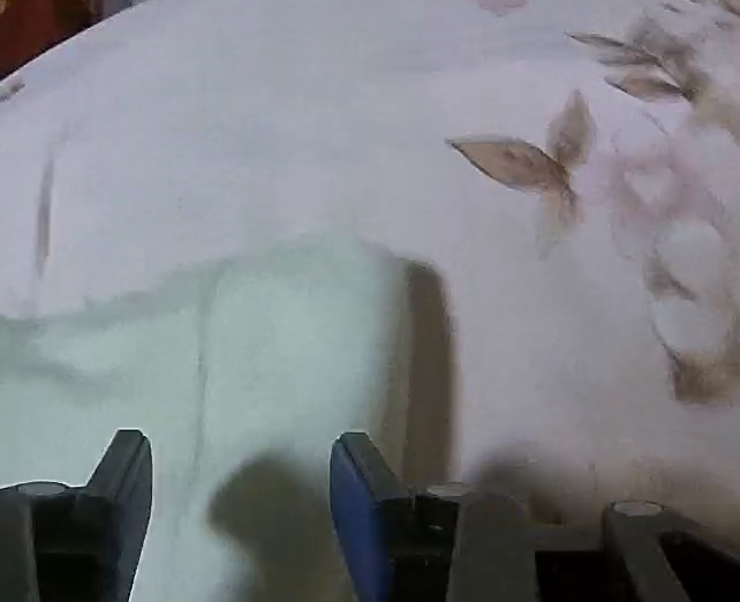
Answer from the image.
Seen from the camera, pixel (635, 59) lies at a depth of 27 cm.
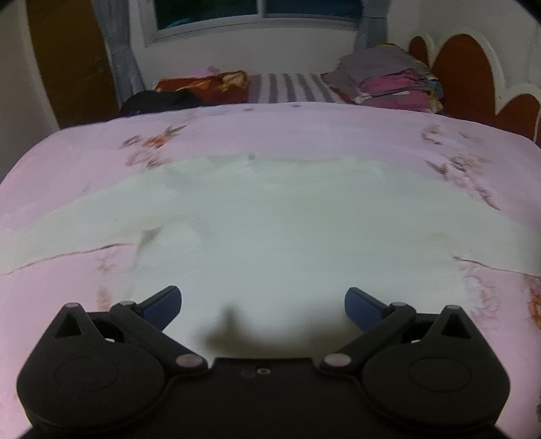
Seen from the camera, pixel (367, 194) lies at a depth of 30 cm.
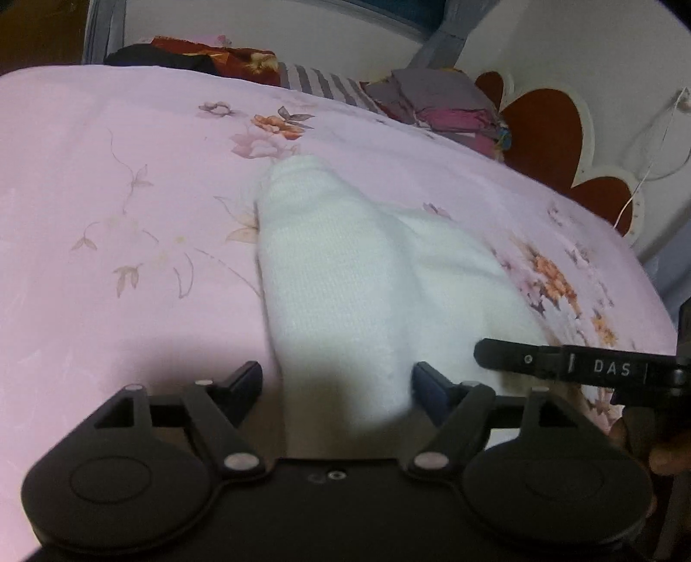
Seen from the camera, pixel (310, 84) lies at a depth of 124 cm.
